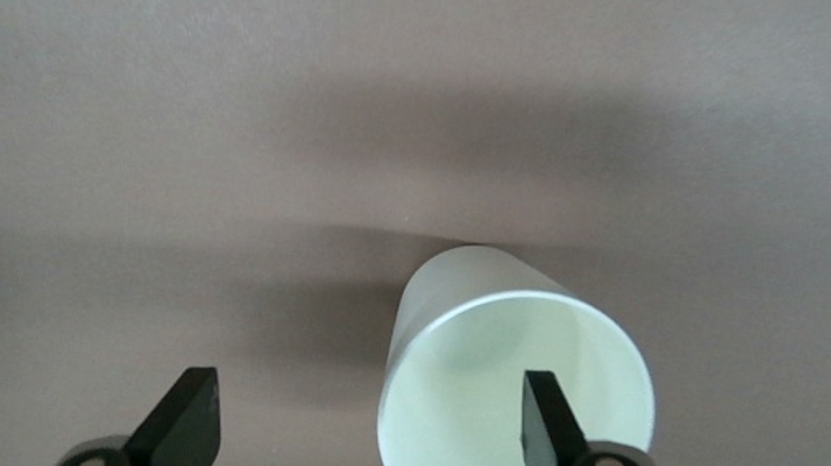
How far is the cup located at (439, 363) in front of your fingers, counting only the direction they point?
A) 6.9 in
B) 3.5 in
B) 3.5 in
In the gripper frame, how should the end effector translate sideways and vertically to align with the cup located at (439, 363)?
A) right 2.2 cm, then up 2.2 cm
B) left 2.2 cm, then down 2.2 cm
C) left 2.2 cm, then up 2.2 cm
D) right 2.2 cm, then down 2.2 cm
D) right 2.2 cm, then down 2.2 cm
